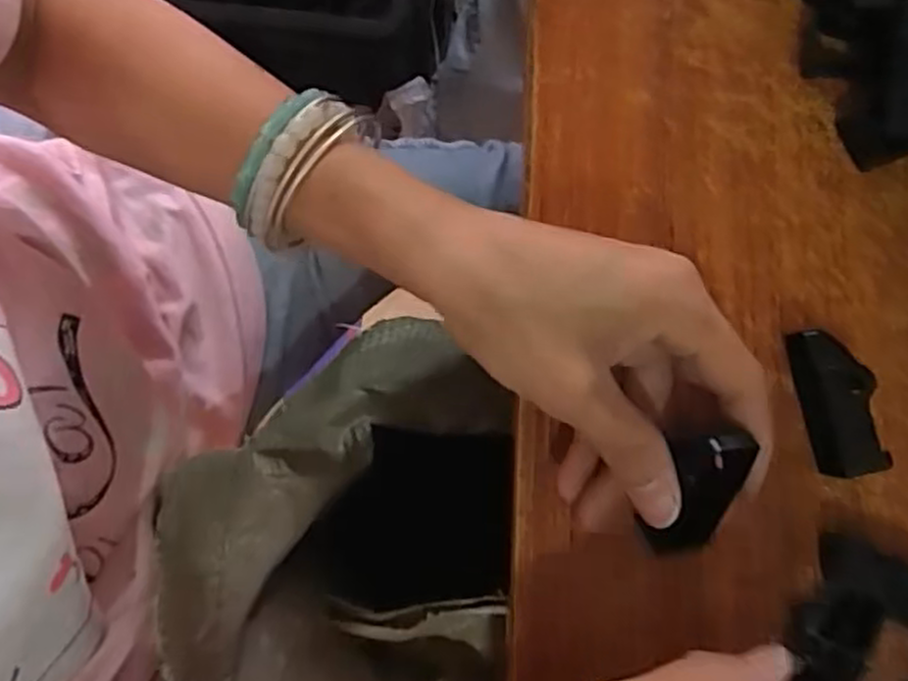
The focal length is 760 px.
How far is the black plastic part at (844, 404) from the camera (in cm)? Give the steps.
Edge pixels: (821, 329), (858, 478)
Real size ≈ 5.3 cm
Apparent size = √((858 - 821)² + (478 - 329)²) = 154 px
Depth = focal length · real size / apparent size = 760 · 5.3 / 154 = 26.2 cm
